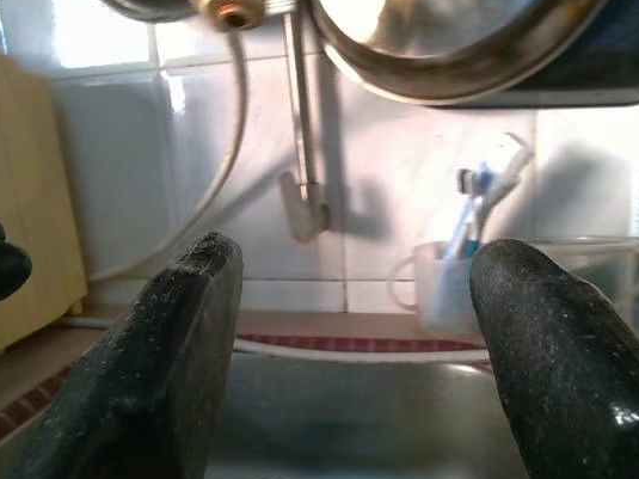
What is the depth value of point (283, 369) (centimetres)?
It's roughly 46.7 cm from the lens.
So how far away from us is point (547, 327) in this picture (centimetres)?
That's 7.2 cm.
between point (275, 277) and point (326, 395) which is further from camera
The farther one is point (275, 277).
Using depth, how far is point (356, 118) from point (326, 395) (centimetres)?
I'd say 27.7 cm.
